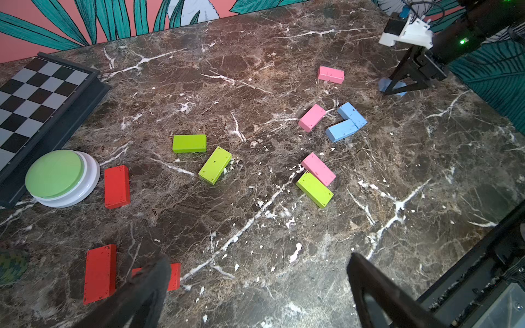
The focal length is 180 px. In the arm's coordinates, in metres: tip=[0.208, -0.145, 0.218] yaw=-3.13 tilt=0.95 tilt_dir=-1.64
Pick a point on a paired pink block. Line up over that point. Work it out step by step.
Paired pink block: pixel (310, 163)
Going straight down, the gripper lands at: (242, 260)
Gap right in the picture ~ 0.122 m
Gap up in the picture ~ 0.153 m
Picture right, in the arm's axes = (cos(yaw), sin(yaw)) = (cos(-3.13), sin(-3.13)) = (-1.000, -0.012)
Picture up, in the arm's axes = (-sin(yaw), cos(yaw)) = (0.012, -1.000)
Move = gap right * picture right + gap up * picture up = 0.122 * (-1.000, -0.012) + 0.153 * (0.012, -1.000) = (-0.120, -0.154) m
Target = tip + move = (0.208, -0.145) + (-0.120, -0.154) = (0.088, -0.299) m
Length of the move = sqrt((-0.120)**2 + (-0.154)**2) = 0.195 m
Lined up to begin with (within 0.02 m)? 0.195 >= 0.02, so no
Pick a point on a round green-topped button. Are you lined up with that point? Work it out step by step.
Round green-topped button: pixel (53, 174)
Going straight down, the gripper lands at: (242, 260)
Gap right in the picture ~ -0.284 m
Gap up in the picture ~ 0.106 m
Picture right, in the arm's axes = (cos(yaw), sin(yaw)) = (cos(-3.13), sin(-3.13)) = (-1.000, -0.012)
Picture up, in the arm's axes = (-sin(yaw), cos(yaw)) = (0.012, -1.000)
Move = gap right * picture right + gap up * picture up = -0.284 * (-1.000, -0.012) + 0.106 * (0.012, -1.000) = (0.285, -0.103) m
Target = tip + move = (0.208, -0.145) + (0.285, -0.103) = (0.493, -0.248) m
Length of the move = sqrt(0.285**2 + (-0.103)**2) = 0.303 m
Lined up (within 0.02 m)? 0.303 >= 0.02, so no
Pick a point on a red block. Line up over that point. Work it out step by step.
Red block: pixel (101, 261)
Going straight down, the gripper lands at: (242, 260)
Gap right in the picture ~ -0.192 m
Gap up in the picture ~ -0.001 m
Picture right, in the arm's axes = (cos(yaw), sin(yaw)) = (cos(-3.13), sin(-3.13)) = (-1.000, -0.012)
Picture up, in the arm's axes = (-sin(yaw), cos(yaw)) = (0.012, -1.000)
Move = gap right * picture right + gap up * picture up = -0.192 * (-1.000, -0.012) + (-0.001) * (0.012, -1.000) = (0.192, 0.003) m
Target = tip + move = (0.208, -0.145) + (0.192, 0.003) = (0.400, -0.142) m
Length of the move = sqrt(0.192**2 + 0.003**2) = 0.192 m
Lined up to begin with (within 0.02 m)? 0.192 >= 0.02, so no
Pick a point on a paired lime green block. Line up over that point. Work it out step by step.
Paired lime green block: pixel (309, 183)
Going straight down, the gripper lands at: (242, 260)
Gap right in the picture ~ 0.113 m
Gap up in the picture ~ 0.114 m
Picture right, in the arm's axes = (cos(yaw), sin(yaw)) = (cos(-3.13), sin(-3.13)) = (-1.000, -0.012)
Picture up, in the arm's axes = (-sin(yaw), cos(yaw)) = (0.012, -1.000)
Move = gap right * picture right + gap up * picture up = 0.113 * (-1.000, -0.012) + 0.114 * (0.012, -1.000) = (-0.112, -0.115) m
Target = tip + move = (0.208, -0.145) + (-0.112, -0.115) = (0.096, -0.260) m
Length of the move = sqrt((-0.112)**2 + (-0.115)**2) = 0.161 m
Lined up to begin with (within 0.02 m)? 0.161 >= 0.02, so no
